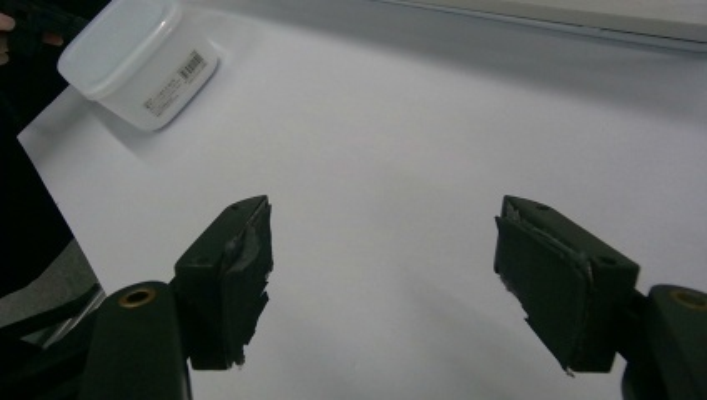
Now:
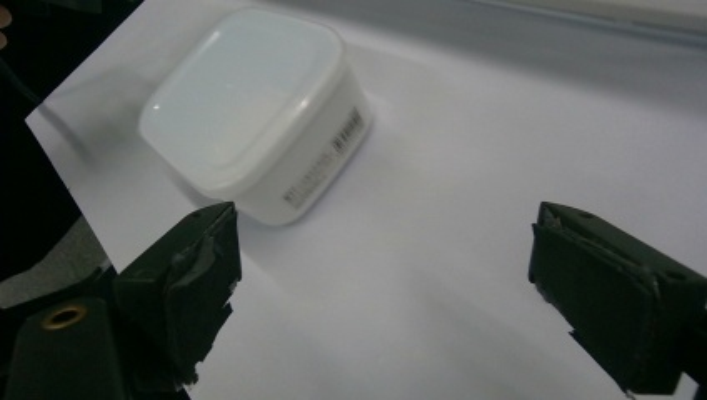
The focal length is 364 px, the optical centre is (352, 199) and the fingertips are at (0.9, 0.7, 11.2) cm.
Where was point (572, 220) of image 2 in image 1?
[529, 212]
